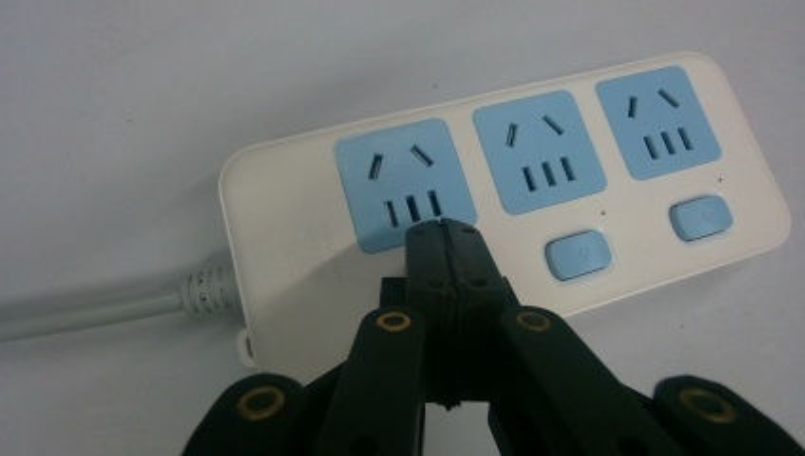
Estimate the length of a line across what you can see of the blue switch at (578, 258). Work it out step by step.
Real span ≈ 1.1 cm
Endpoints: (572, 237), (584, 275)
Apparent span = sqrt((584 - 572)^2 + (275 - 237)^2) = 40 px
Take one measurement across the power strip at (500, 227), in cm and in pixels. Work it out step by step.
Real span ≈ 6.0 cm
Endpoints: (469, 99), (518, 296)
Apparent span = sqrt((518 - 469)^2 + (296 - 99)^2) = 203 px
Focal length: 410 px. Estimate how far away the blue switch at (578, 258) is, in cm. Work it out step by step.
Distance from the camera = focal length * real span / apparent span = 410 * 1.1 / 40 = 11.3 cm
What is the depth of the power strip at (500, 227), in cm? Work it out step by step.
Distance from the camera = focal length * real span / apparent span = 410 * 6.0 / 203 = 12.1 cm
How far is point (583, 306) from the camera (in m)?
0.117
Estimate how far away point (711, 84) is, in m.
0.137
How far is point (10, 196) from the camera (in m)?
0.138
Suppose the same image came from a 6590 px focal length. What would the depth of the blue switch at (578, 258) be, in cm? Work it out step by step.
Distance from the camera = focal length * real span / apparent span = 6590 * 1.1 / 40 = 181.2 cm
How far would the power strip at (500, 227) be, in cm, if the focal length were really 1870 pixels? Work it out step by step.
Distance from the camera = focal length * real span / apparent span = 1870 * 6.0 / 203 = 55.3 cm
